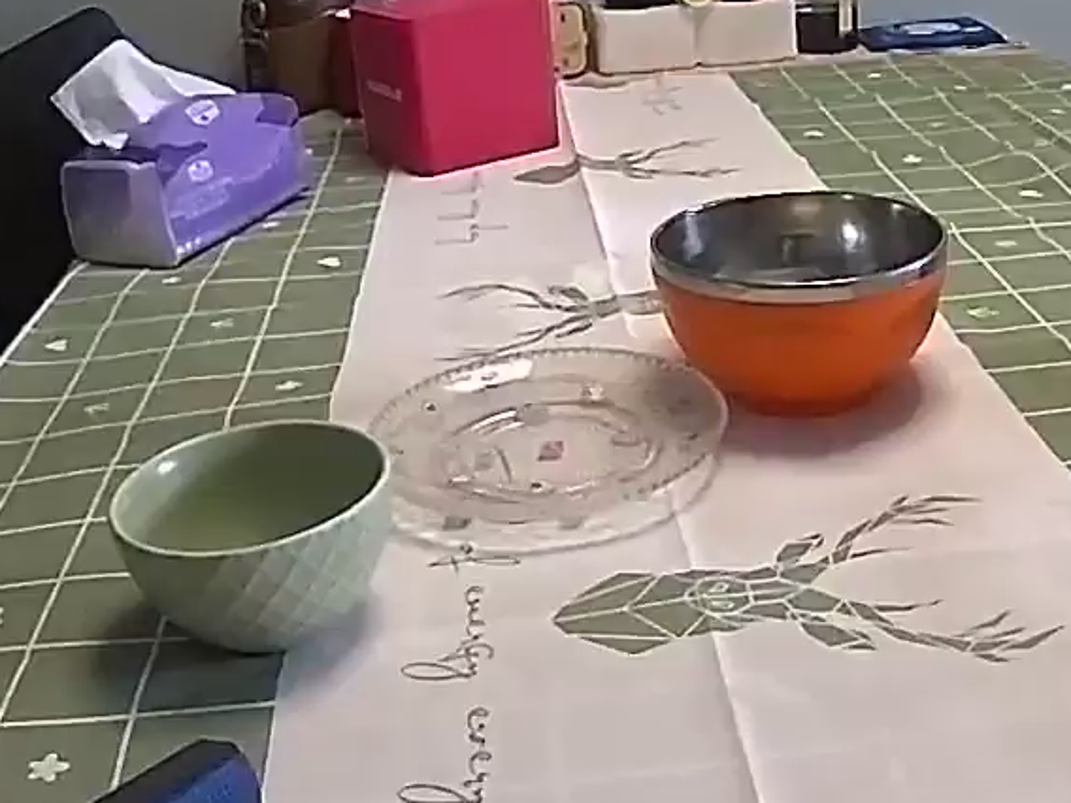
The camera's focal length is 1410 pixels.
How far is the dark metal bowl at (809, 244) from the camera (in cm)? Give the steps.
Physical size: about 13.1 cm
Edges: (651, 248), (945, 248)
Apparent size = 945 - 651 = 294 px
Depth = focal length * physical size / apparent size = 1410 * 13.1 / 294 = 62.8 cm
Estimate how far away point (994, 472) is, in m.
0.554
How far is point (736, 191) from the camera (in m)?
0.924
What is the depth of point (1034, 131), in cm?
103.1
